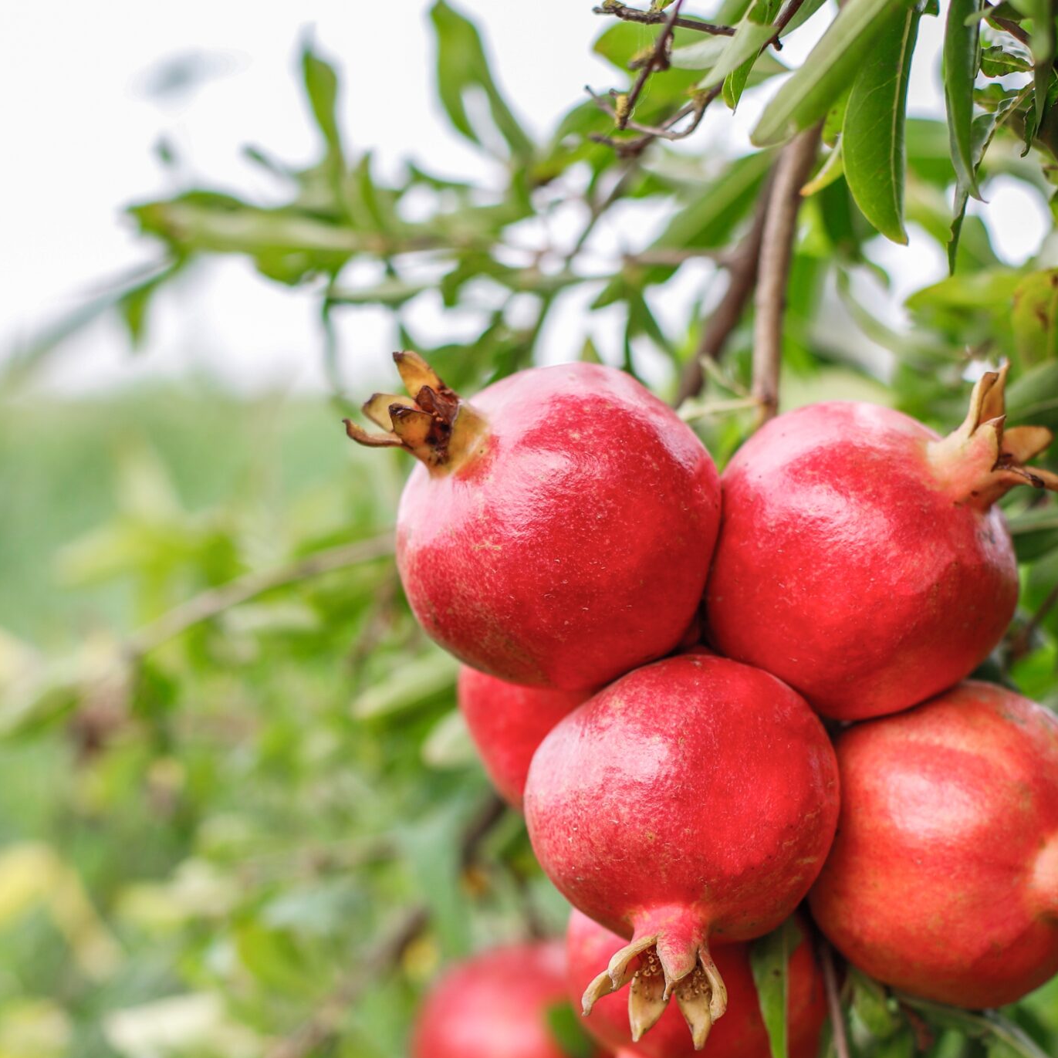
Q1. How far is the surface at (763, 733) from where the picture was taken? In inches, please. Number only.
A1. 15.0

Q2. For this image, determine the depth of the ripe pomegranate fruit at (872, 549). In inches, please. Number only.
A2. 15.4

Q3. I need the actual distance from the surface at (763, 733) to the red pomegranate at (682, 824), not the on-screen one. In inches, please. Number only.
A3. 1.3

